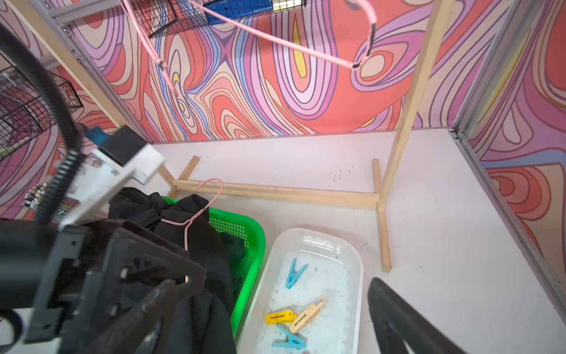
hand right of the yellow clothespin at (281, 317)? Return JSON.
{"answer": false}

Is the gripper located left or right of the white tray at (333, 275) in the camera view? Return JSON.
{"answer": "left"}

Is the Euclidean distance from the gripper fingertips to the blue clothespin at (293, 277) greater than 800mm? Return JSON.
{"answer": false}

